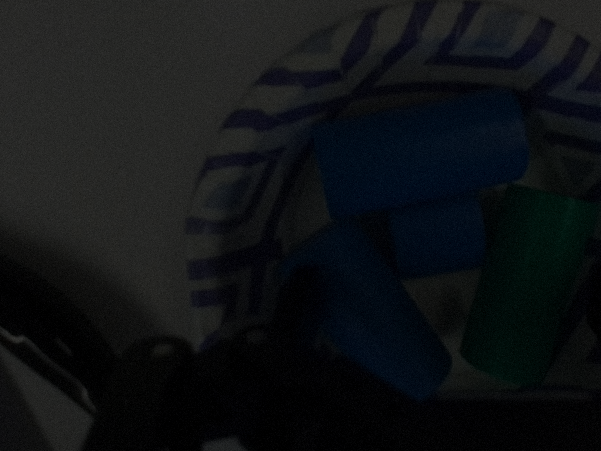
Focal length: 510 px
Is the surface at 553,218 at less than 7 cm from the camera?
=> no
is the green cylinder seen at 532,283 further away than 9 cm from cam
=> yes
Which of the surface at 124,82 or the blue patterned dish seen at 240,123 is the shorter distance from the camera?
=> blue patterned dish seen at 240,123
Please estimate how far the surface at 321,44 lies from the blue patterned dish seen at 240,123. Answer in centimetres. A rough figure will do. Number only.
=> 3
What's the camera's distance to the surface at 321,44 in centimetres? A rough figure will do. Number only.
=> 14
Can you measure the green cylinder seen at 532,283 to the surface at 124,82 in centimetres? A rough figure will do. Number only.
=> 15
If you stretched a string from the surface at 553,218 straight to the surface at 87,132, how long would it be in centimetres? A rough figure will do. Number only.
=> 15
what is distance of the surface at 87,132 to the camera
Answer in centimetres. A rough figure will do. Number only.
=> 18
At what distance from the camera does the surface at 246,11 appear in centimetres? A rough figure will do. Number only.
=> 17
